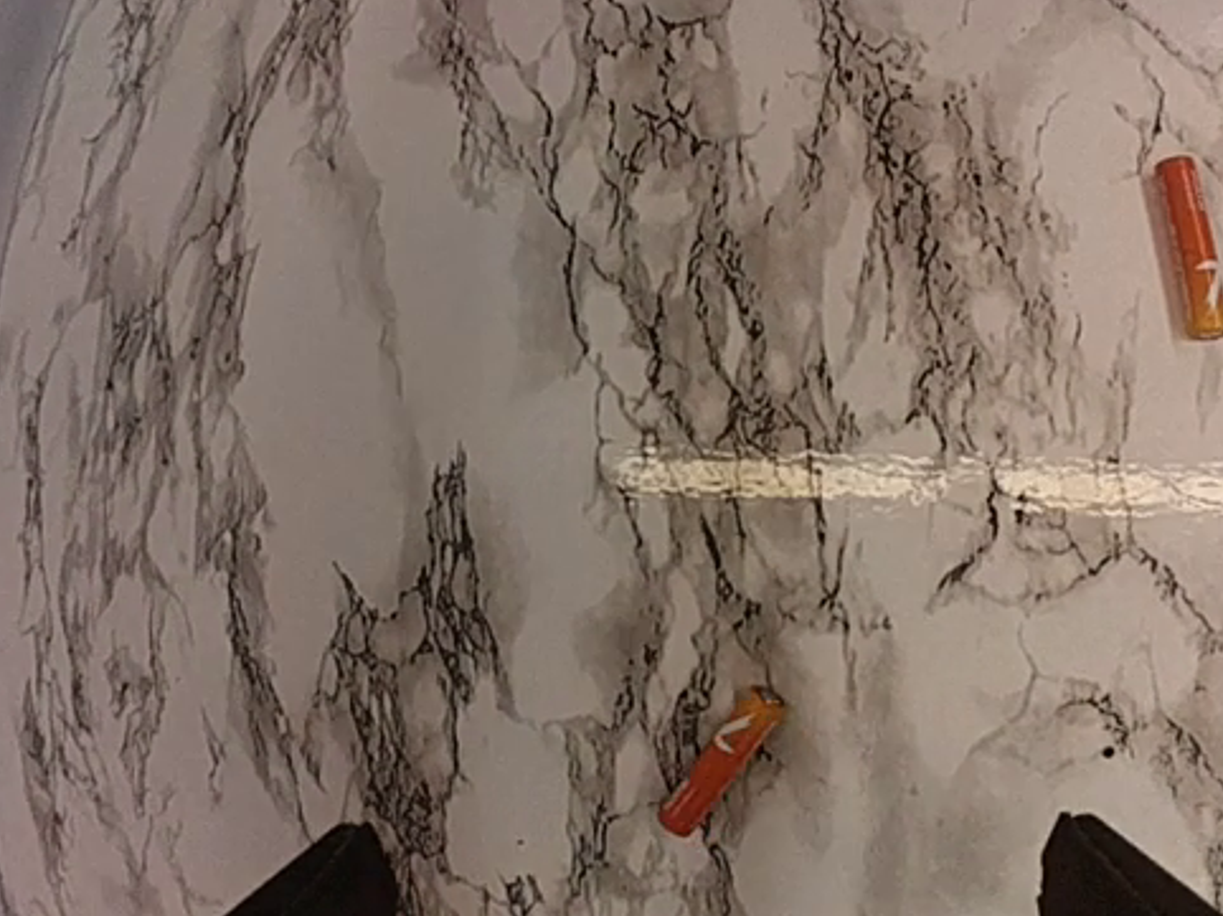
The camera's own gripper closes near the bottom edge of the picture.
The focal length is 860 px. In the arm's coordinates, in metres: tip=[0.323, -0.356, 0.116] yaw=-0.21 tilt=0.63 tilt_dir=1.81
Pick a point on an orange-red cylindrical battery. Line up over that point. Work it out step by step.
Orange-red cylindrical battery: pixel (759, 709)
Where the gripper would land: (854, 716)
Error right in the image ≈ -0.022 m
Error up in the image ≈ 0.002 m
Image right, in the arm's axes = (cos(yaw), sin(yaw)) = (cos(-0.21), sin(-0.21)) = (0.978, -0.208)
Image up, in the arm's axes = (-sin(yaw), cos(yaw)) = (0.208, 0.978)
Move = error right · image right + error up · image up = -0.022 · (0.978, -0.208) + 0.002 · (0.208, 0.978) = (-0.021, 0.007) m
New position = tip + move = (0.323, -0.356) + (-0.021, 0.007) = (0.302, -0.349) m
Distance to move = √((-0.021)² + 0.007²) = 0.022 m
Lined up to begin with (within 0.02 m)? 0.022 ≥ 0.02, so no
